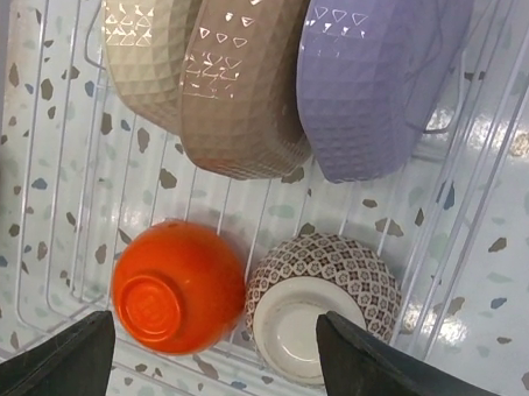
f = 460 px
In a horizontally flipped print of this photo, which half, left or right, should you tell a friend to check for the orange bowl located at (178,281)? right
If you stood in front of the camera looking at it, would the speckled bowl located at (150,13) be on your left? no
